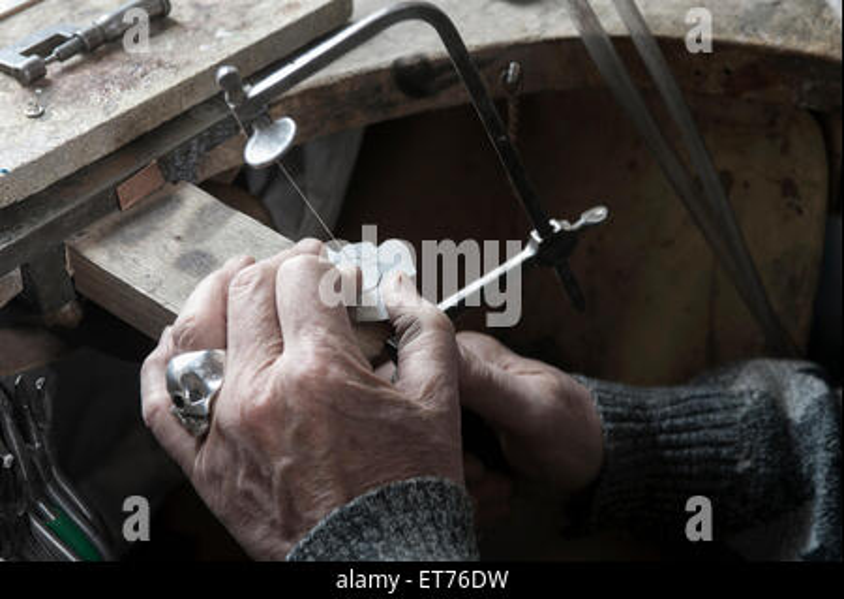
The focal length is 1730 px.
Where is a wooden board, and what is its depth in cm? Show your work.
Pixel: (169, 256)
Edge pixels: (68, 252), (383, 331)
Apparent span = √((383 - 68)² + (331 - 252)²) = 325 px
Real span ≈ 11.5 cm
Depth = focal length · real span / apparent span = 1730 · 11.5 / 325 = 61.2 cm
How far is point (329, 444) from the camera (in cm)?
55.1
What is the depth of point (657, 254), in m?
0.857
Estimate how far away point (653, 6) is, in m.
0.747
